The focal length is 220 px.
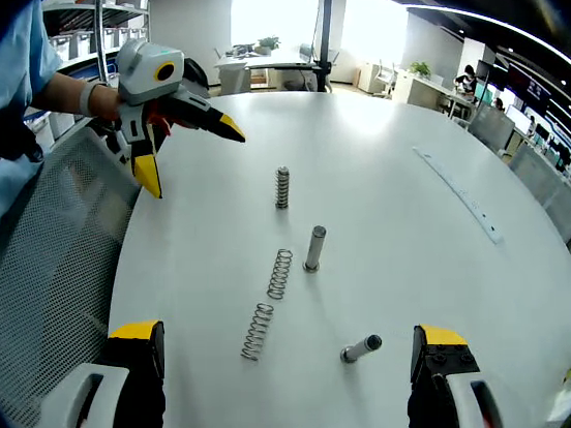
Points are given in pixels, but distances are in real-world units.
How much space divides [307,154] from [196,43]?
427.9 centimetres

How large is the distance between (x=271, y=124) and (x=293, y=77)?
2.52 meters

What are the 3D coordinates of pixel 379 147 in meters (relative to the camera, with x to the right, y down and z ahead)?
(0.204, -0.147, 0.434)

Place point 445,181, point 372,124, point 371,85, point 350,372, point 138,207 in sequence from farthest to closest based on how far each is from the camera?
point 371,85
point 372,124
point 445,181
point 138,207
point 350,372

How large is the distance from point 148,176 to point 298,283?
18.4cm

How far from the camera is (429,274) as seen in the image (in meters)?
0.22

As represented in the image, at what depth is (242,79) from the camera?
1.97 metres

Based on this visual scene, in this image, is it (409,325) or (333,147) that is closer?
(409,325)

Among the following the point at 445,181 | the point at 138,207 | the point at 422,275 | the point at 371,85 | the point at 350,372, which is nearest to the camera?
the point at 350,372

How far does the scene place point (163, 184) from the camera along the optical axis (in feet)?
1.04

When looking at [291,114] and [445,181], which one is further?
[291,114]

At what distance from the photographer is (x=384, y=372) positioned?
0.480 ft

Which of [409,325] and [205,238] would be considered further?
[205,238]

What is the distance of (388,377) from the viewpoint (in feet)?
0.47

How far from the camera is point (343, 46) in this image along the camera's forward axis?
3.25 m

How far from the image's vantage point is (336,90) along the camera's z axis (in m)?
3.54

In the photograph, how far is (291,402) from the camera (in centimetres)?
13.0

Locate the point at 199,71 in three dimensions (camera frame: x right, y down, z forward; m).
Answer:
(-0.571, -0.962, 1.168)

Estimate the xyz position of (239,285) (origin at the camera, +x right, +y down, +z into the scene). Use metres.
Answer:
(-0.046, 0.071, 0.207)

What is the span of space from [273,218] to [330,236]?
0.07 metres

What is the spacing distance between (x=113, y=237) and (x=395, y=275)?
383 mm

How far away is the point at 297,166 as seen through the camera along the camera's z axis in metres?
0.36

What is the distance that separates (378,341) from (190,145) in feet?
1.47
